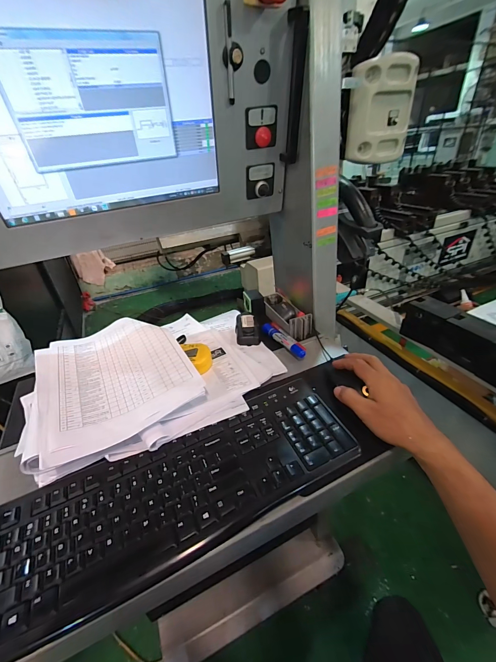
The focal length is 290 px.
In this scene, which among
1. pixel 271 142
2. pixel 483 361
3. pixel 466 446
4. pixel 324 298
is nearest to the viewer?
pixel 271 142

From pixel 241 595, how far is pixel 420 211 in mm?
2496

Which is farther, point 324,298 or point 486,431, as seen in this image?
point 486,431

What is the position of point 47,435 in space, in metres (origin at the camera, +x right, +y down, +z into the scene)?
(-0.257, 0.133, 0.369)

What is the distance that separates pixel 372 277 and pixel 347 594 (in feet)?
6.146

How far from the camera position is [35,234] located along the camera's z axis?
45.8 centimetres

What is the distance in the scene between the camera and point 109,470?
370 millimetres

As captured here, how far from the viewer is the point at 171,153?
1.542ft

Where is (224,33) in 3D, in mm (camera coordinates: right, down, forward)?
(-34, -416, 403)

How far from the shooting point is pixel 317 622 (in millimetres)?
1031

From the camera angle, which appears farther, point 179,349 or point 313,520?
point 313,520

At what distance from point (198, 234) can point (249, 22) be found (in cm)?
195.5

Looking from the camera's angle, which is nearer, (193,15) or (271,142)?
(193,15)

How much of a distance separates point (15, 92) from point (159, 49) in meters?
0.192

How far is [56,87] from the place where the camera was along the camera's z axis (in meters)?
0.369

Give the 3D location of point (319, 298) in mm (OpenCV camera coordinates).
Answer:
(154, -69, 621)

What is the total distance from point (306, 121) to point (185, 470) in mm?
567

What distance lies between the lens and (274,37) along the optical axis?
0.437 metres

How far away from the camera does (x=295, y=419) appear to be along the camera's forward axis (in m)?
0.406

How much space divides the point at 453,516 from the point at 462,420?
861 mm

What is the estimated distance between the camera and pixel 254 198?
568 millimetres

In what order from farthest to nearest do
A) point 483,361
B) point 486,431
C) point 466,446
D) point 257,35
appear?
point 466,446, point 486,431, point 483,361, point 257,35

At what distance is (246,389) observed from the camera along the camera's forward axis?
46.2cm
